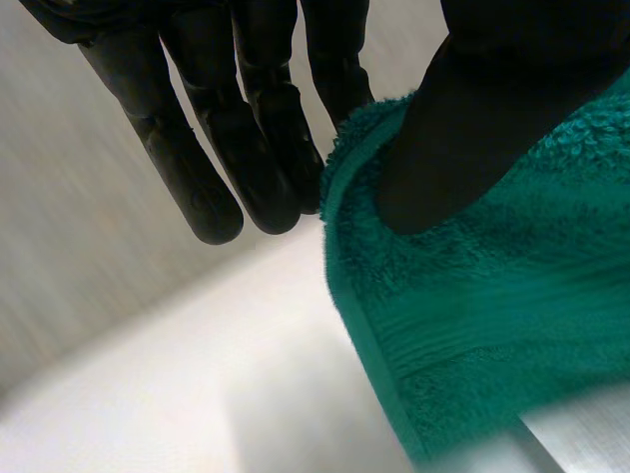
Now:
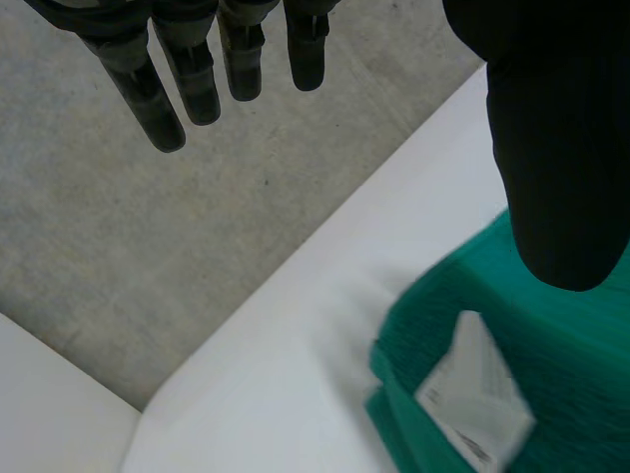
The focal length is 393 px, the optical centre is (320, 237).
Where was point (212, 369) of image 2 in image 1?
[83, 379]
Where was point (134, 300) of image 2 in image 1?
[20, 291]
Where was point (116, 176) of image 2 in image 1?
[38, 167]
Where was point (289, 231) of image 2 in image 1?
[198, 260]
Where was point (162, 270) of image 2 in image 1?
[60, 268]
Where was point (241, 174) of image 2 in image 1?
[166, 197]
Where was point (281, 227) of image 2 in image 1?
[191, 255]
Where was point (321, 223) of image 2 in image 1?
[231, 260]
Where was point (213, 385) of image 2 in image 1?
[78, 396]
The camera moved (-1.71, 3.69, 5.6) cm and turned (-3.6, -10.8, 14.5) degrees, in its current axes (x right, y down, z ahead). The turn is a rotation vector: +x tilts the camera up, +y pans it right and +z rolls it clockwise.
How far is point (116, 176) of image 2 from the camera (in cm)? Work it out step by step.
Same point in image 1: (38, 167)
Lens distortion: small
With the camera's turn undone = (38, 167) rotated by (3.6, 10.8, -14.5) degrees = (126, 208)
Parallax in y = 208 - 176 = 32 px
Pixels from centre = 208 - 237 = -29 px
Depth = (focal length * move down - pixels from centre * move ahead) / parallax = (393 * 3.69 - (-29) * 5.6) / 32 = (1450.17 - (-162.4)) / 32 = 1612.57 / 32 = 50.4 cm
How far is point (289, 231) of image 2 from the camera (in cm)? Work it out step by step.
Same point in image 1: (198, 260)
Lens distortion: small
With the camera's turn undone = (198, 260) rotated by (3.6, 10.8, -14.5) degrees = (281, 255)
Parallax in y = 255 - 231 = 24 px
Pixels from centre = 255 - 237 = 18 px
Depth = (focal length * move down - pixels from centre * move ahead) / parallax = (393 * 3.69 - 18 * 5.6) / 24 = (1450.17 - 100.8) / 24 = 1349.37 / 24 = 56.2 cm
